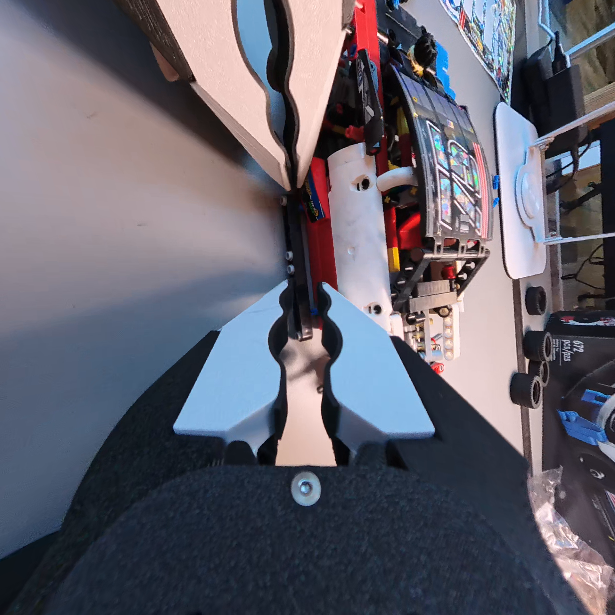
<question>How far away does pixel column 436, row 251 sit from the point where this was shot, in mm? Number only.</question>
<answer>123</answer>
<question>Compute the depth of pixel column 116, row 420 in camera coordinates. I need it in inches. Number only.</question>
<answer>4.3</answer>
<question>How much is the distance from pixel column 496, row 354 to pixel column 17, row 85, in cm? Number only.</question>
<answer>43.1</answer>
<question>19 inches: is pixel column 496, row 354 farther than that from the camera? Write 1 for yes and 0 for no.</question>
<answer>0</answer>
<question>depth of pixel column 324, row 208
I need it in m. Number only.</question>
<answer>0.140</answer>
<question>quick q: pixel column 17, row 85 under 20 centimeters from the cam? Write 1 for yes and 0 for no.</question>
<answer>1</answer>
